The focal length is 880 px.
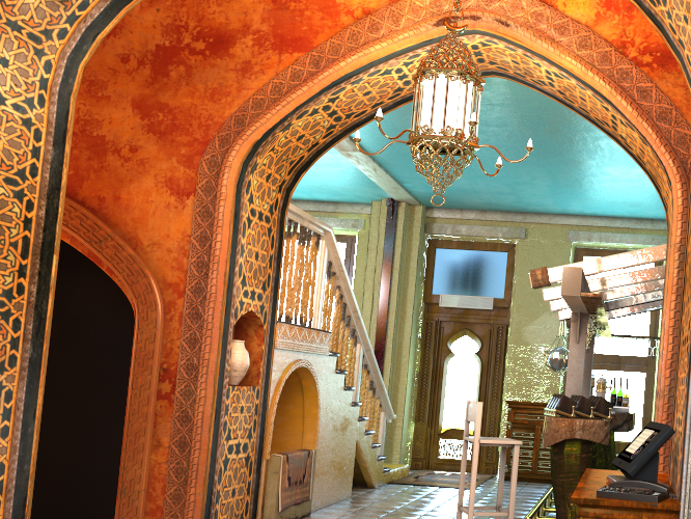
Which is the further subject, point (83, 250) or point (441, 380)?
point (441, 380)

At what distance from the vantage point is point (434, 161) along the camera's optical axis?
6.19 metres

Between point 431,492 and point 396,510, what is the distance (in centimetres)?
191

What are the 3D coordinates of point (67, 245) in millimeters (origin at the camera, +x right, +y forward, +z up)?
(-2432, 9062, 89)

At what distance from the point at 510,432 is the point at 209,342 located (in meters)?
7.51

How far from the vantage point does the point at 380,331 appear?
14655 mm

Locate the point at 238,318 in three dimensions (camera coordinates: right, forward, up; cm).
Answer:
(-87, 794, -51)

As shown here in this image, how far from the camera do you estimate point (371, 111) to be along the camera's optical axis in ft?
28.0

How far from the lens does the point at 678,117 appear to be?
6.73 m

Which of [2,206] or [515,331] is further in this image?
[515,331]

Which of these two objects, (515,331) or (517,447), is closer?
(517,447)

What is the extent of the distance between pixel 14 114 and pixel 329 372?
5421 millimetres

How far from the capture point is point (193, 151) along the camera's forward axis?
26.0ft

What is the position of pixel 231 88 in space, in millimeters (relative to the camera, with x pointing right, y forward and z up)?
(-895, 7895, 1367)

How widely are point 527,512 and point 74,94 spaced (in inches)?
273

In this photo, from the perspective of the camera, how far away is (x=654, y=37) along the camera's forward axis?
689cm

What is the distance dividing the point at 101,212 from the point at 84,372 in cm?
162

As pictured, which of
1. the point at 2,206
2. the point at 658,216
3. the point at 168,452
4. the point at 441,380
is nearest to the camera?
the point at 2,206

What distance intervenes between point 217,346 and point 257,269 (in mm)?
937

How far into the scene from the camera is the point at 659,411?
6.42 meters

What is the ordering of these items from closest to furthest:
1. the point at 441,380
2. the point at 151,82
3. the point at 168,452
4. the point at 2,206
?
the point at 2,206 → the point at 168,452 → the point at 151,82 → the point at 441,380

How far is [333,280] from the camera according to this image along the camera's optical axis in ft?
34.4

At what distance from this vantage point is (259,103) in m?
7.79
